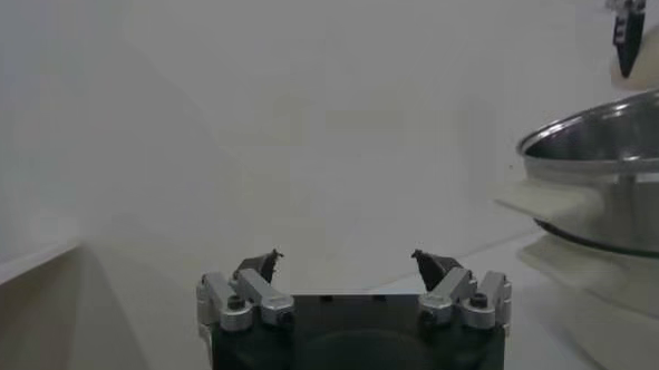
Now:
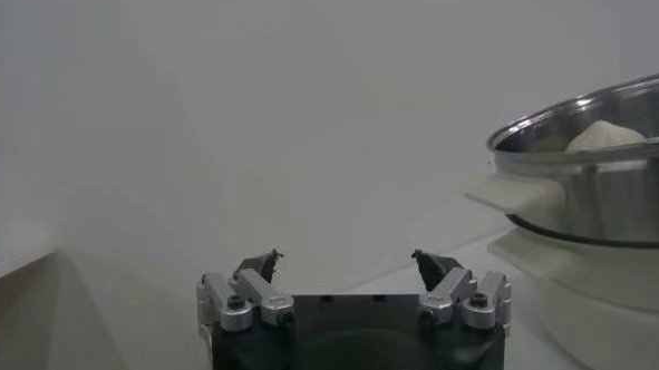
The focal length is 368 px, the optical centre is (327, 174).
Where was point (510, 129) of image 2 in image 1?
[540, 134]
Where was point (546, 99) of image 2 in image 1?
[572, 103]
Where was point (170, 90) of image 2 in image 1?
[194, 89]
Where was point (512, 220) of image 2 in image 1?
[544, 227]
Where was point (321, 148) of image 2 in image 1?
[343, 149]
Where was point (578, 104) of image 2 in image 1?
[611, 109]
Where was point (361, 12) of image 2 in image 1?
[386, 13]
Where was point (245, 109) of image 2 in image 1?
[268, 109]
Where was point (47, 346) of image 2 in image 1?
[70, 337]
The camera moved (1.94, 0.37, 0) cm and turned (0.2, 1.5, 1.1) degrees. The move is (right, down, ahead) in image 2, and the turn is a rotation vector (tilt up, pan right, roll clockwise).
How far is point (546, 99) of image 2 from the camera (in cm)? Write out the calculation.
In image 1: (572, 103)
Lens distortion: small
Corrected for the turn = (572, 103) rotated by (-0.2, -1.5, -1.1) degrees = (557, 101)
Shift in x = 557 - 546 = 11 px
Pixels from centre = 557 - 327 = 230 px
Depth = (focal length * move right - pixels from centre * move ahead) / shift = (368 * 1.94 - 230 * 0) / 11 = (713.92 - 0) / 11 = 713.92 / 11 = 64.9 cm
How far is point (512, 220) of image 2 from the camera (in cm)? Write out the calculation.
In image 1: (544, 227)
Lens distortion: small
Corrected for the turn = (544, 227) rotated by (-0.2, -1.5, -1.1) degrees = (532, 223)
Shift in x = 532 - 512 = 20 px
Pixels from centre = 532 - 327 = 205 px
Depth = (focal length * move right - pixels from centre * move ahead) / shift = (368 * 1.94 - 205 * 0) / 20 = (713.92 - 0) / 20 = 713.92 / 20 = 35.7 cm
